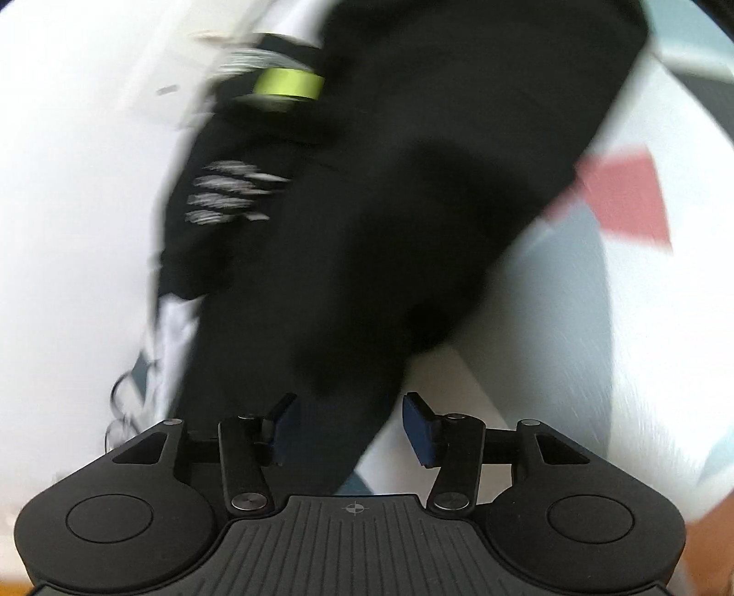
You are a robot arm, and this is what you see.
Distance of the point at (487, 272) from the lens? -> I'd estimate 16 centimeters.
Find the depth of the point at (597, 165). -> I'd say 12 centimeters.
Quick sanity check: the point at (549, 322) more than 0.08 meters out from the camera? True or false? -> true
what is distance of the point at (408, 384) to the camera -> 19 centimeters from the camera.
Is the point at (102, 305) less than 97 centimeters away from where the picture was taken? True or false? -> true
